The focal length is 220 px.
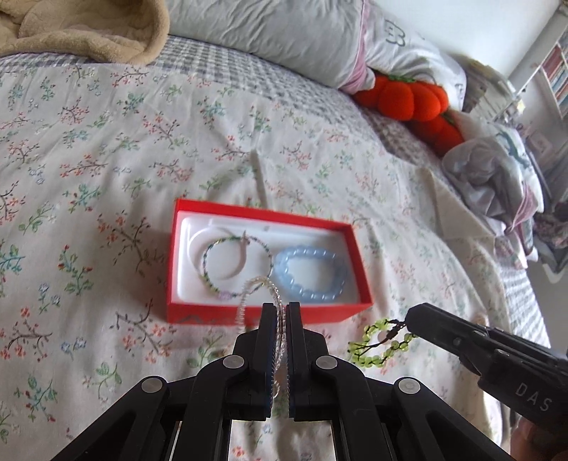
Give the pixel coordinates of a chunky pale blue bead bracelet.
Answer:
(309,293)

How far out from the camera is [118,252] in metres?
0.205

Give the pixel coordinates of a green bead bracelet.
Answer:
(372, 349)

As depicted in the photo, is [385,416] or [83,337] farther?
[83,337]

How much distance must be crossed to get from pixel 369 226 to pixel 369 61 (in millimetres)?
642

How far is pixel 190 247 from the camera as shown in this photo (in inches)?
8.29

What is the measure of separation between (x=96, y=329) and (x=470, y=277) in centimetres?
61.4

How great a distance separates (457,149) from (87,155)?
88.2 cm

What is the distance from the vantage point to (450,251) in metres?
0.461

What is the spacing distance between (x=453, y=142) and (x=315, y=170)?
61.1 cm

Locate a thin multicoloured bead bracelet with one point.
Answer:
[213, 280]

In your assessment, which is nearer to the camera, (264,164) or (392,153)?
(264,164)

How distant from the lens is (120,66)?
0.925 feet

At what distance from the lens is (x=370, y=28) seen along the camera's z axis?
60.4 cm

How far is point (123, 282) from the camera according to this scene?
0.636 feet

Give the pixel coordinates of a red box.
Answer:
(184,284)

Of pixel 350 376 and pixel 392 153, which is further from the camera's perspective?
pixel 392 153

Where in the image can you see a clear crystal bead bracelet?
[277, 296]

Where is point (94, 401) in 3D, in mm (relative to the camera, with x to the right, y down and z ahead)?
(-146, 124, 129)

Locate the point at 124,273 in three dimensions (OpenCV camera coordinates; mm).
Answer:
(-142, 31, 199)

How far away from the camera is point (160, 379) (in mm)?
67

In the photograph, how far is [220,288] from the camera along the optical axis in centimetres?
20.4
